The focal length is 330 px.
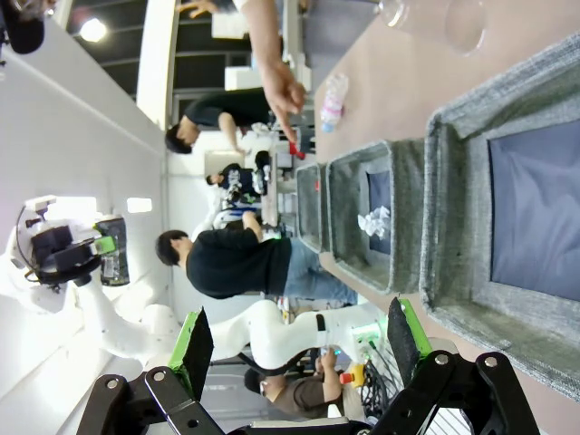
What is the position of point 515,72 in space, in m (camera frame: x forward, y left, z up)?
(0.190, -0.172, 0.117)

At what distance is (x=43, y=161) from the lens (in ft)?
6.673

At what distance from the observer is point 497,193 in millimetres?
306

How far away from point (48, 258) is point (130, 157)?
4.078 meters

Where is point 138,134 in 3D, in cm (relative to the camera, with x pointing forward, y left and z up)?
(428.6, 215.0, 131.1)

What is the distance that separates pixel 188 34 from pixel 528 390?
253.83 inches

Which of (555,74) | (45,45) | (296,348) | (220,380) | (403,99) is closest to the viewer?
(555,74)

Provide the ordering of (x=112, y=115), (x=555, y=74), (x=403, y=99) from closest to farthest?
1. (x=555, y=74)
2. (x=403, y=99)
3. (x=112, y=115)

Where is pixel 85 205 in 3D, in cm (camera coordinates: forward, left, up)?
(276.3, 194.5, 20.2)

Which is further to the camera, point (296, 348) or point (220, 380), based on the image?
point (220, 380)

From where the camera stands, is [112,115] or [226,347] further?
[112,115]

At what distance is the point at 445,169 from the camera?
0.338m

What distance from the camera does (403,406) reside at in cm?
7.6

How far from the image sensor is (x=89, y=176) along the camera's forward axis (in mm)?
2853

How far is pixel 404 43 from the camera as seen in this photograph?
1.562 ft

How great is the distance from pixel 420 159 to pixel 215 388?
4.229 meters

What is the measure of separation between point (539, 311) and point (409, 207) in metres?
0.224

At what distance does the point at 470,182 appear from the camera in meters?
0.342

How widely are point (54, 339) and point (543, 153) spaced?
2.735 m

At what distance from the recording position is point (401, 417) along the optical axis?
0.073m

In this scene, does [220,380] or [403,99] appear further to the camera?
[220,380]

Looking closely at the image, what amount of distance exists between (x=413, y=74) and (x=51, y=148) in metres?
2.711

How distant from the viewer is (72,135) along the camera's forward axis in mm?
2467
